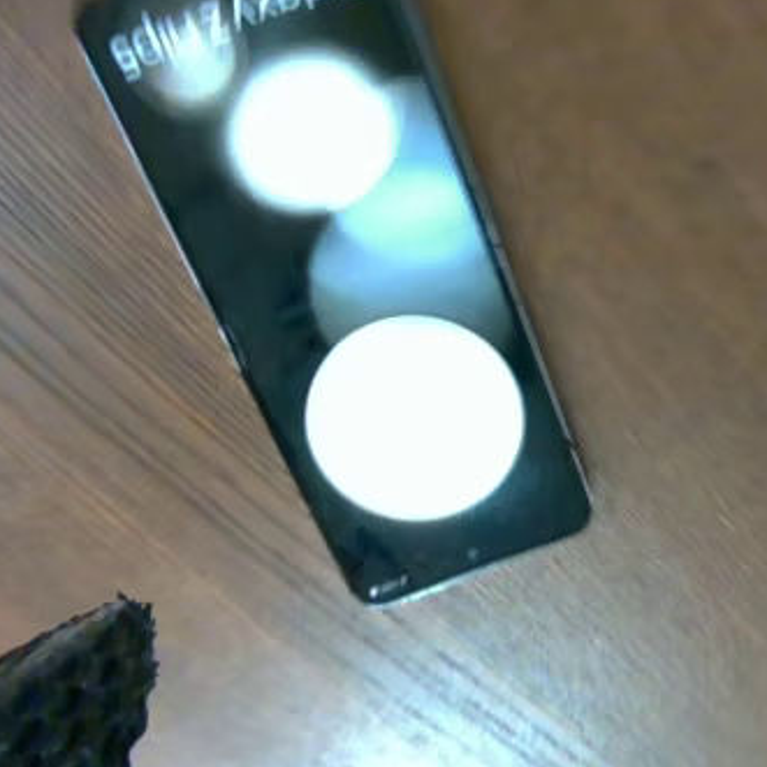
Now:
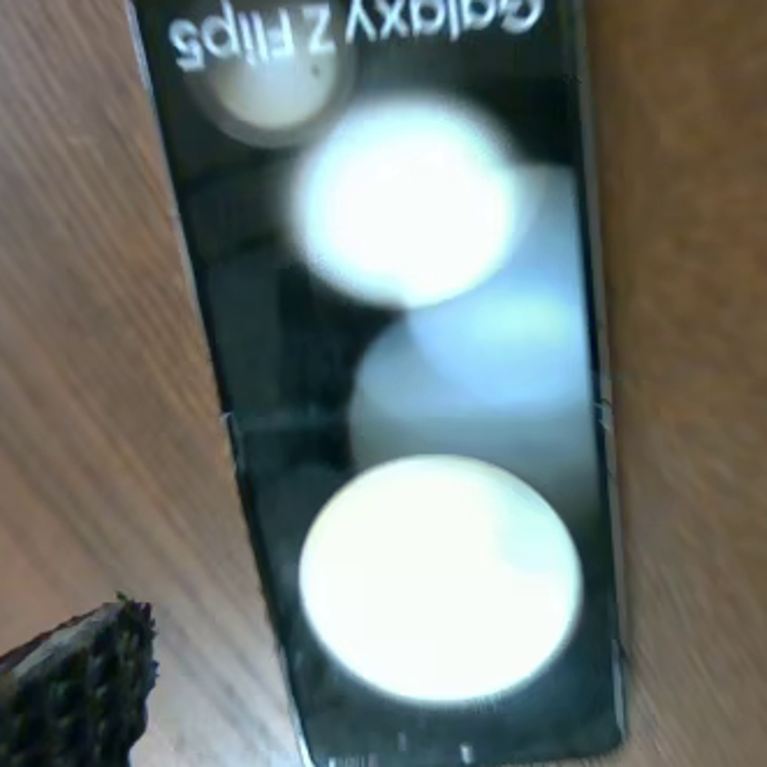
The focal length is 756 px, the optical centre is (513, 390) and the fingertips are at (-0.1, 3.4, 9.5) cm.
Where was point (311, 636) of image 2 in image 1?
[328, 485]
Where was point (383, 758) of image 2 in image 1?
[412, 576]
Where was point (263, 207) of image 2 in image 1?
[208, 164]
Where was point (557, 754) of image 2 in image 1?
[542, 538]
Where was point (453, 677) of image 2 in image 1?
[445, 494]
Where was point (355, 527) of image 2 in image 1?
[339, 390]
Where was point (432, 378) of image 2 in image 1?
[365, 260]
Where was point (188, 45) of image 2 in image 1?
[125, 53]
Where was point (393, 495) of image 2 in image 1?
[362, 355]
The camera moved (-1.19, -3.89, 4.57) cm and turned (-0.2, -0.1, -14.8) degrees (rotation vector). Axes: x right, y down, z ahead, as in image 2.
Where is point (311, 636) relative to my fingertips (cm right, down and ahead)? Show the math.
In image 1: (328, 485)
Lens distortion: small
Without the rotation = (328, 485) rotated by (0.2, 0.1, 14.8) degrees = (312, 432)
Disparity in y = 432 - 636 = -204 px
Pixels from centre = 432 - 390 = 42 px
Depth = (focal length · move down - pixels from centre · move ahead) / disparity = (756 · (-3.89) - 42 · 4.57) / (-204) = (-2940.84 - 191.94) / (-204) = -3132.78 / (-204) = 15.4 cm
Right of the camera = (x - centre x) · depth / focal length = (311 - 513) · 15.4 / 756 = -4.1 cm
Down from the camera = (y - centre y) · depth / focal length = (636 - 390) · 15.4 / 756 = 5.0 cm
From the fingertips = (right, down, depth) - fingertips = (-4.1, 5.0, 15.4) - (-0.1, 3.4, 9.5) = (-4.0, 1.6, 5.9) cm
Would the fingertips close on that exact spot? no
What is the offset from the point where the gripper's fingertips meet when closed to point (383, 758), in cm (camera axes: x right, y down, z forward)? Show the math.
In image 1: (412, 576)
Lens distortion: small
Without the rotation = (412, 576) rotated by (0.2, 0.1, 14.8) degrees = (370, 541)
Disparity in y = 541 - 758 = -217 px
Pixels from centre = 541 - 390 = 151 px
Depth = (focal length · move down - pixels from centre · move ahead) / disparity = (756 · (-3.89) - 151 · 4.57) / (-217) = (-2940.84 - 690.07) / (-217) = -3630.91 / (-217) = 16.7 cm
Right of the camera = (x - centre x) · depth / focal length = (383 - 513) · 16.7 / 756 = -2.9 cm
Down from the camera = (y - centre y) · depth / focal length = (758 - 390) · 16.7 / 756 = 8.1 cm
From the fingertips = (right, down, depth) - fingertips = (-2.9, 8.1, 16.7) - (-0.1, 3.4, 9.5) = (-2.8, 4.7, 7.2) cm
Would the fingertips close on that exact spot? no
